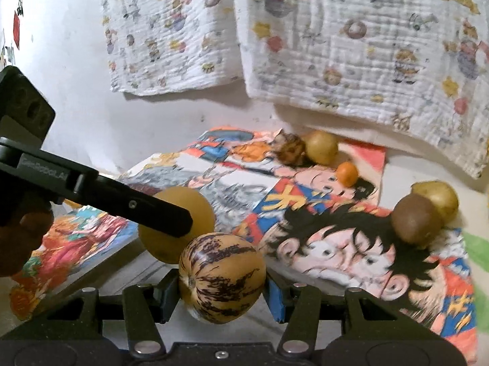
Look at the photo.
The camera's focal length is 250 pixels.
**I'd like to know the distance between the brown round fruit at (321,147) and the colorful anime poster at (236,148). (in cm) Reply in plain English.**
The estimated distance from the colorful anime poster at (236,148) to the brown round fruit at (321,147) is 16.4 cm.

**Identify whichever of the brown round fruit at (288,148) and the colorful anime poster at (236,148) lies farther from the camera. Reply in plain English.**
Seen from the camera, of the brown round fruit at (288,148) and the colorful anime poster at (236,148) the further one is the colorful anime poster.

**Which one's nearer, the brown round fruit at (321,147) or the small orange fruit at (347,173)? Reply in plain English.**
Between the brown round fruit at (321,147) and the small orange fruit at (347,173), the one that comes first in depth is the small orange fruit.

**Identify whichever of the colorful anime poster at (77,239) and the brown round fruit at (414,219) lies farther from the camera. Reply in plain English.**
Looking at the colorful anime poster at (77,239) and the brown round fruit at (414,219), the one further back is the colorful anime poster.

